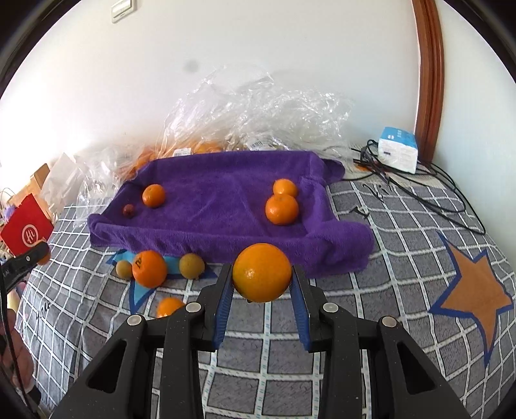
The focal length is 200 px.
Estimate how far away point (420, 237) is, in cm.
19.8
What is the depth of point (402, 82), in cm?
32.7
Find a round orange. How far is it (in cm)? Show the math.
Location: (262, 272)
Edge pixels: (232, 273), (292, 273)
Span in the image = 292 - 232 = 60 px
Physical span ~ 3.2 cm
Depth = focal length * physical span / span in the image = 200 * 3.2 / 60 = 10.7 cm
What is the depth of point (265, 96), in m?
0.38
